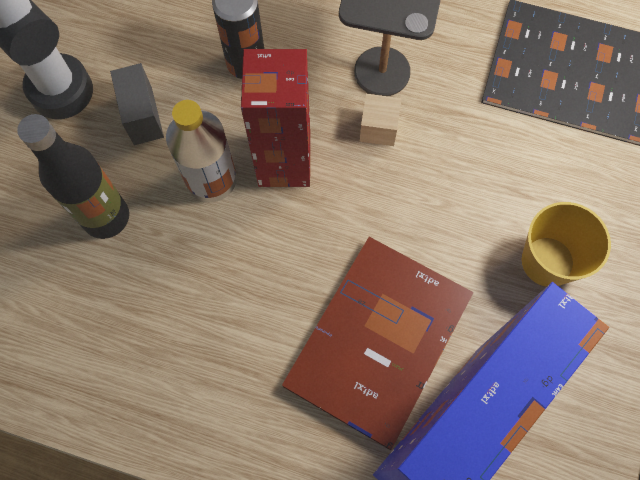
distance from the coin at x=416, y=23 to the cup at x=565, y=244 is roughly 32.1 centimeters
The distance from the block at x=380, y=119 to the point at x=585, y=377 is 38.7 centimeters.
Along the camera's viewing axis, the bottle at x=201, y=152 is 77.7 centimeters out.
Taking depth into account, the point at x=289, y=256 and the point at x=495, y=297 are 25.1 centimeters apart.
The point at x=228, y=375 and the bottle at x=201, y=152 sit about 25.6 centimeters from each other.
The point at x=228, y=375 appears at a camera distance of 82.6 centimeters.
